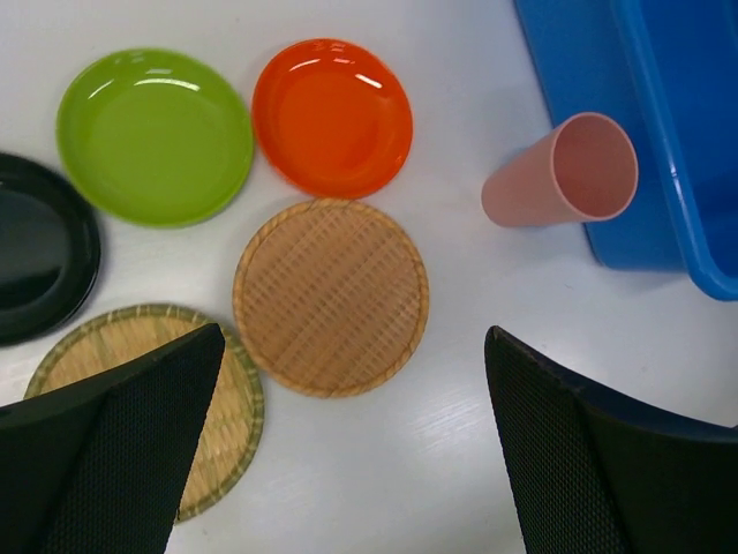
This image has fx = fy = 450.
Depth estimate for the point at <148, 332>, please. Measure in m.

0.364

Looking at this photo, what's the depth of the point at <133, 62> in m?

0.370

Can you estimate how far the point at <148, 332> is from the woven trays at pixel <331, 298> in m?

0.154

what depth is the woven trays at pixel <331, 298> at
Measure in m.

0.412

